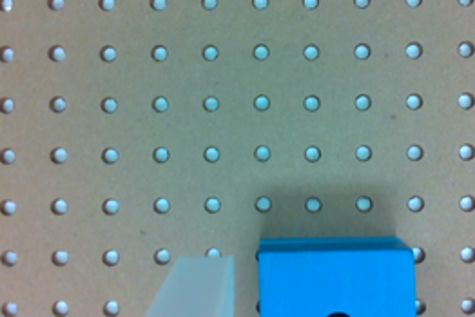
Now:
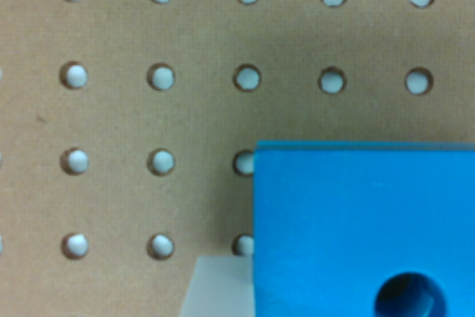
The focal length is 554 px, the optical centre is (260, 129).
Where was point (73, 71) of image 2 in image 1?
[160, 203]
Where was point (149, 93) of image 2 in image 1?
[205, 215]
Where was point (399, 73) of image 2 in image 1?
[352, 199]
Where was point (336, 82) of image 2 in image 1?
[316, 204]
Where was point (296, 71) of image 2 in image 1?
[292, 200]
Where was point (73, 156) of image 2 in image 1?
[161, 253]
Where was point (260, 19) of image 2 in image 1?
[270, 169]
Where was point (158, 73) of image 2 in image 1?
[210, 201]
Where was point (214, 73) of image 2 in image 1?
[244, 202]
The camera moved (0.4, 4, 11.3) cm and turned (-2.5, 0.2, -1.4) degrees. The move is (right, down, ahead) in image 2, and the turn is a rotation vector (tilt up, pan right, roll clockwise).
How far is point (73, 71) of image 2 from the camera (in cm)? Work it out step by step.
Match in image 1: (160, 203)
Lens distortion: small
Corrected for the turn = (160, 203) rotated by (2.5, -0.2, 1.4) degrees = (157, 176)
Parallax in y = 176 - 71 = 105 px
Pixels from centre = 176 - 129 = 47 px
Depth = (focal length · move down - pixels from centre · move ahead) / parallax = (554 · 4 - 47 · 11.3) / 105 = (2216 - 531.1) / 105 = 1684.9 / 105 = 16.0 cm
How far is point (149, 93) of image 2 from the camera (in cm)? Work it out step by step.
Match in image 1: (205, 215)
Lens distortion: small
Corrected for the turn = (205, 215) rotated by (2.5, -0.2, 1.4) degrees = (202, 189)
Parallax in y = 189 - 93 = 96 px
Pixels from centre = 189 - 129 = 60 px
Depth = (focal length · move down - pixels from centre · move ahead) / parallax = (554 · 4 - 60 · 11.3) / 96 = (2216 - 678) / 96 = 1538 / 96 = 16.0 cm
